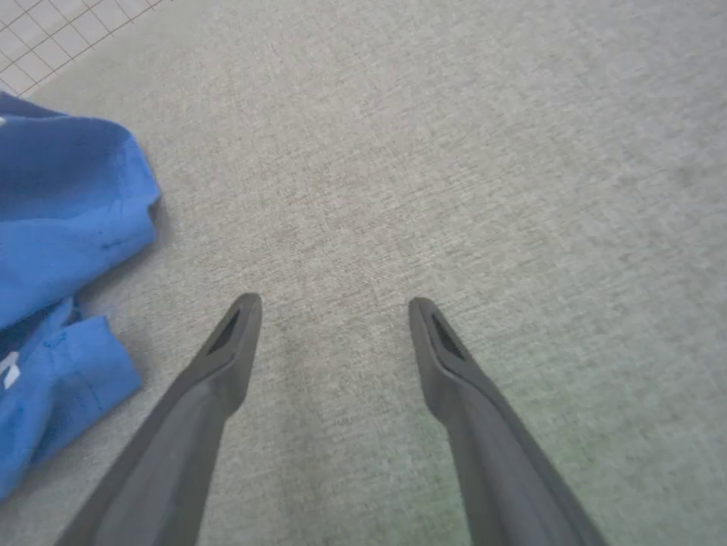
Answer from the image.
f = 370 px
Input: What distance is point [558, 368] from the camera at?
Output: About 9.4cm from the camera.
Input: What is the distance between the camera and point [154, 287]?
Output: Around 13.2cm.
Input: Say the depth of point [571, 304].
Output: Roughly 9.9cm.
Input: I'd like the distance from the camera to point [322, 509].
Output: About 9.2cm.
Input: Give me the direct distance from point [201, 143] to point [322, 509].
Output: About 14.9cm, straight-line.
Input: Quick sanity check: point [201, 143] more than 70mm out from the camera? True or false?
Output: True.
